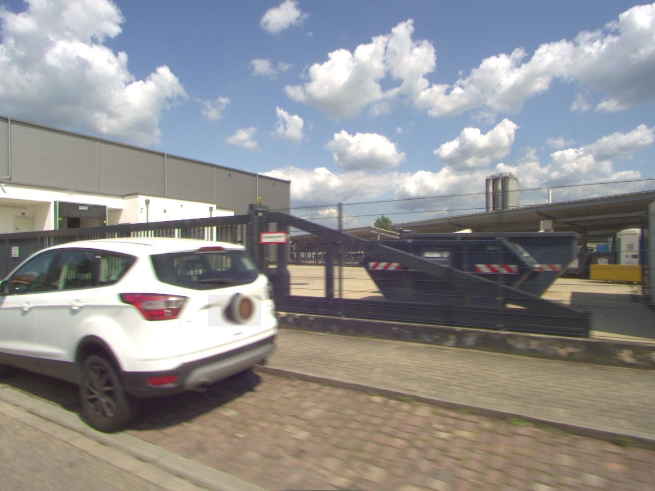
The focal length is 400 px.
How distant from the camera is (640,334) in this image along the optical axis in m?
6.32

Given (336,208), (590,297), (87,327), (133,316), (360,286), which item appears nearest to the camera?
(133,316)

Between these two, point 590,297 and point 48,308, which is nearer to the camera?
point 48,308

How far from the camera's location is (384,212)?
637 cm

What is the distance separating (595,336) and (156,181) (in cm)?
3690

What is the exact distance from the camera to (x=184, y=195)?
127ft

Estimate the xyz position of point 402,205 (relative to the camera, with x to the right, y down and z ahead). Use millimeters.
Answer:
(1145, -590, 6202)

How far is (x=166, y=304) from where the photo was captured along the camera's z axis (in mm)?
3354

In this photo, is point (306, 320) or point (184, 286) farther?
point (306, 320)

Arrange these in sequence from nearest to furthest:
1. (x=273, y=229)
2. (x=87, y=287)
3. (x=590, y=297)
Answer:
(x=87, y=287) → (x=273, y=229) → (x=590, y=297)

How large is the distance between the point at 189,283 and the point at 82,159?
33.8 metres

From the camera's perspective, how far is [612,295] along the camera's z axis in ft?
41.0

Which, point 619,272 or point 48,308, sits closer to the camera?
point 48,308

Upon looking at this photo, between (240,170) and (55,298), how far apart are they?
4232 centimetres

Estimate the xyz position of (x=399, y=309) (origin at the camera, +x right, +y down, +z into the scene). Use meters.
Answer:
(1.15, 0.98, 6.44)

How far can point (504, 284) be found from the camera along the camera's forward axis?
18.2 feet

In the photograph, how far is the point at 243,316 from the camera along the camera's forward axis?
13.5 feet

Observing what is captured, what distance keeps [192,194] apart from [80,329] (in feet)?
125

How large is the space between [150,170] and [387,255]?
114ft

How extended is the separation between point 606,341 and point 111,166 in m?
36.0

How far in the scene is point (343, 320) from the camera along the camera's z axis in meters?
6.65

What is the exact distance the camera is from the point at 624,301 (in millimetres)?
11002

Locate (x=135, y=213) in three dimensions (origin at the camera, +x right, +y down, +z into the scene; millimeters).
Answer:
(-14477, -2302, 30000)
